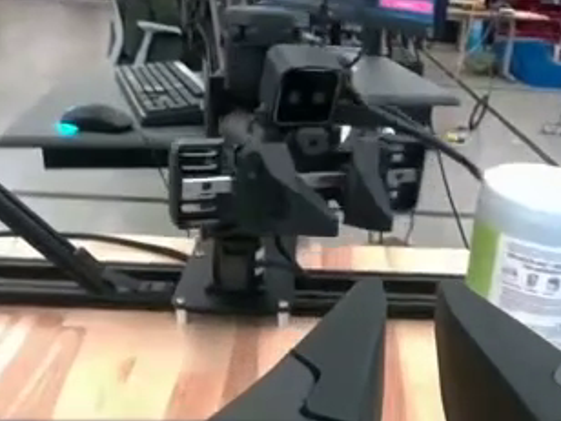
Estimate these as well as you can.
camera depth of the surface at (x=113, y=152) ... 1004 mm.
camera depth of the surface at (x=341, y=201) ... 410 mm.
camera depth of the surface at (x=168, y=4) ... 3325 mm.
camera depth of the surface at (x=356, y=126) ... 427 mm.
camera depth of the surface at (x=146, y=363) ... 575 mm.
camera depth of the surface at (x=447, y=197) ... 3118 mm.
